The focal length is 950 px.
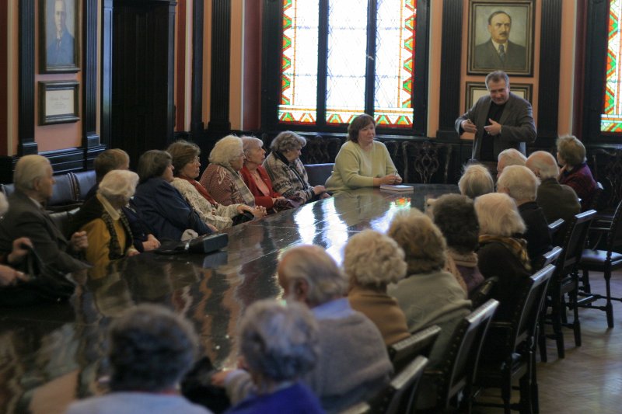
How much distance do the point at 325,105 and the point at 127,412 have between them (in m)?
9.49

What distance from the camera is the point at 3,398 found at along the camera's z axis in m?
2.65

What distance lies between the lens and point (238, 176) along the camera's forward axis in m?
7.28

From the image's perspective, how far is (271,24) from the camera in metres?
11.3

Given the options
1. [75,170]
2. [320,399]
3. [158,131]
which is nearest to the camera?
[320,399]

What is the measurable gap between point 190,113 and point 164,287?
7036mm

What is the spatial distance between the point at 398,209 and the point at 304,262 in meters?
4.02

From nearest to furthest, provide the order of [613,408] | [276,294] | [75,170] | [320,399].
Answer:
[320,399]
[276,294]
[613,408]
[75,170]

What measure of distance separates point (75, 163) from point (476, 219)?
4.85m

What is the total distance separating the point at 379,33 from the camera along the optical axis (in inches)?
435

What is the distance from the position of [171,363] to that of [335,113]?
9416mm

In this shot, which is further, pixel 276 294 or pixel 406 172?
pixel 406 172

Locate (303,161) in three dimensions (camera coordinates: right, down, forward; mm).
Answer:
(-86, -534, 11016)

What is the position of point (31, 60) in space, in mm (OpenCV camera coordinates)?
(-2230, -1172, 7543)

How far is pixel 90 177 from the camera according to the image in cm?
736

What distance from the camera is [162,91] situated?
10281 mm

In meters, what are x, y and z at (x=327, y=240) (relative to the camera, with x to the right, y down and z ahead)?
(0.10, 0.19, 5.43)

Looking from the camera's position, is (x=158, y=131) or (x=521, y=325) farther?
(x=158, y=131)

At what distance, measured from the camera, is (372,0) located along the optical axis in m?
11.0

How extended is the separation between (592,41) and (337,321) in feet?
27.1

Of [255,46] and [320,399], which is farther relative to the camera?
[255,46]

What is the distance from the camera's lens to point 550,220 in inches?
254

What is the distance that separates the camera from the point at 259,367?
7.27 feet
